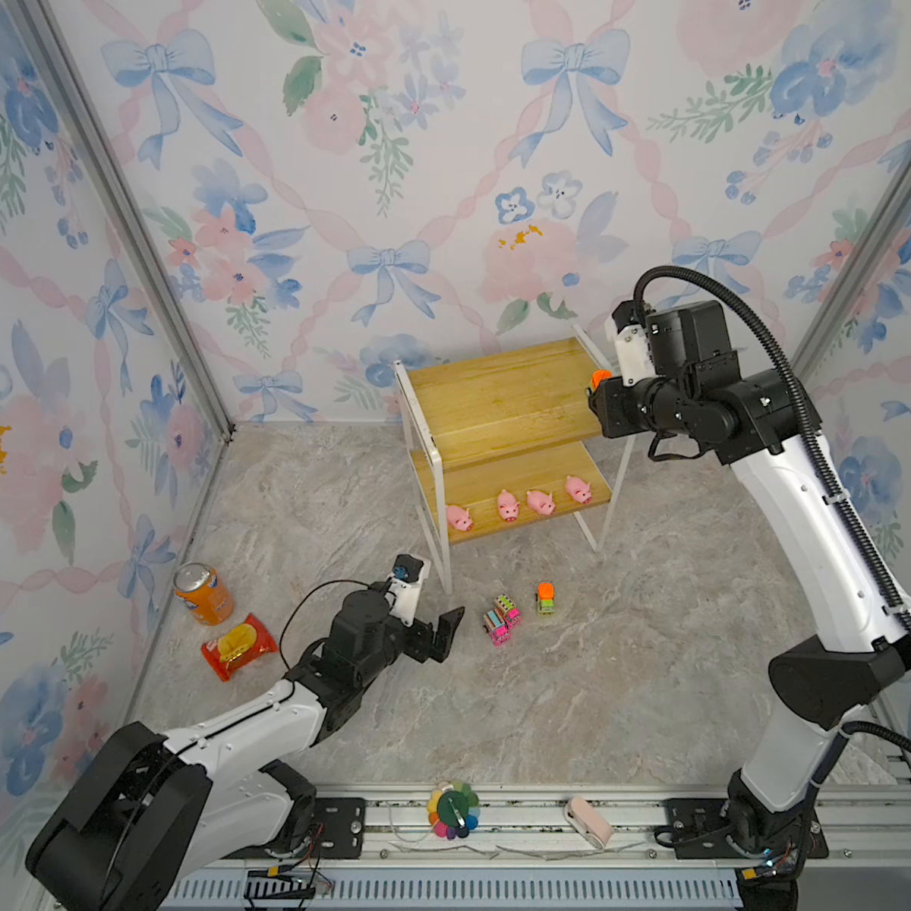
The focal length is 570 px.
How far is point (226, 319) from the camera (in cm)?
105.7
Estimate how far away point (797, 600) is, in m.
0.969
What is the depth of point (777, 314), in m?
1.051
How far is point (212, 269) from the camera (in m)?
0.981
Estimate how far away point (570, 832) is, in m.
0.763
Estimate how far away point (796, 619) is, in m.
0.948
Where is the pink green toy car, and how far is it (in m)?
(505, 607), 0.926 m
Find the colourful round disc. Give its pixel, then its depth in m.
(453, 813), 0.760 m
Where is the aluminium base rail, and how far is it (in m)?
(522, 852), 0.741 m
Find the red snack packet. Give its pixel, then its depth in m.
(247, 640), 0.902 m
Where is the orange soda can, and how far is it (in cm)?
(200, 585), 86.2 cm
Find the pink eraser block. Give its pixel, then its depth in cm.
(578, 812), 74.1 cm
